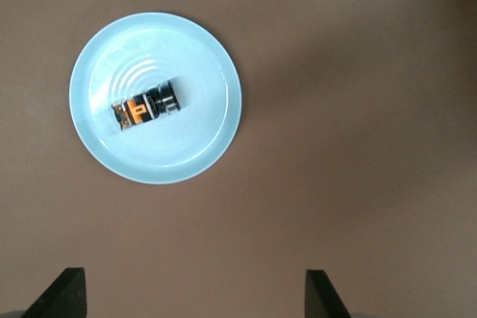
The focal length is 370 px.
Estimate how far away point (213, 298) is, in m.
0.487
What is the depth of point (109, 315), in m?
0.486
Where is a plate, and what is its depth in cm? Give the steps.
Position in the image: (146, 49)
Edge pixels: (69, 97), (240, 97)
Size in pixels = 240 - 69 = 171 px
Physical size ≈ 18.4 cm
Depth = focal length * physical size / size in pixels = 370 * 18.4 / 171 = 39.8 cm
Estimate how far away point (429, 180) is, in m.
0.461
